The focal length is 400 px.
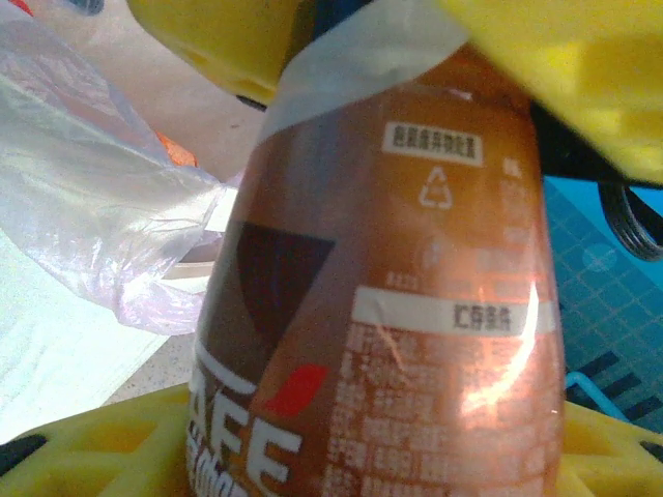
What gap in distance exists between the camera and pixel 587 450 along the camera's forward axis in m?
0.06

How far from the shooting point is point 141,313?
17.1 centimetres

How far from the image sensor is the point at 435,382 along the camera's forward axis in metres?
0.04

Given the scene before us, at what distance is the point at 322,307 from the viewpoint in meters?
0.05

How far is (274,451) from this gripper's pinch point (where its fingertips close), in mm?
48

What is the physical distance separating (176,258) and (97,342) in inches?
3.47

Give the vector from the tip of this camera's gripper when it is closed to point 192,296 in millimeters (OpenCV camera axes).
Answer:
(-66, -11, 95)

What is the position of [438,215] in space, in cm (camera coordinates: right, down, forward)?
(1.3, -0.4, 4.7)

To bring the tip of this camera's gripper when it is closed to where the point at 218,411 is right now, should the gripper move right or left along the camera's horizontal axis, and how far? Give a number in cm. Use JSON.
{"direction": "left", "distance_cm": 1.6}

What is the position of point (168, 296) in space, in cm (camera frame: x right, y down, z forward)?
(-7.2, 2.1, 17.7)

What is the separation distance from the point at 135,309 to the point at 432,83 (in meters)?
0.16

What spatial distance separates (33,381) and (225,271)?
0.24m

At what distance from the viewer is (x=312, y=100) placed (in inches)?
2.20

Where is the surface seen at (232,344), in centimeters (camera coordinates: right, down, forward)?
(-1.3, 1.2, 5.2)

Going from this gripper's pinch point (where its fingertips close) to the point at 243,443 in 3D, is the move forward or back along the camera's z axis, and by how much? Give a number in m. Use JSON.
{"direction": "back", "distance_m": 0.043}

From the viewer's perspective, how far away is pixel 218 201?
164 millimetres

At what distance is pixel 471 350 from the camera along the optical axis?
0.152 feet

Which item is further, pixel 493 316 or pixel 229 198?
pixel 229 198

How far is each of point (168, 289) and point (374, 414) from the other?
151mm

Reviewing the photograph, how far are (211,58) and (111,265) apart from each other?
116 millimetres

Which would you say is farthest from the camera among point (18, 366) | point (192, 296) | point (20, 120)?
point (18, 366)

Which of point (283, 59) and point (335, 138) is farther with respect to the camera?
point (283, 59)

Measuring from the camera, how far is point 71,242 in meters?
0.15

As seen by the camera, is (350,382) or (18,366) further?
(18,366)

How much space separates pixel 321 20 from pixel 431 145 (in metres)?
0.03

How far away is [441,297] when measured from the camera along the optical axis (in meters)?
0.05

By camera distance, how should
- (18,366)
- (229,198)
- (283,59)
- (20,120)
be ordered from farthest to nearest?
(18,366), (229,198), (20,120), (283,59)
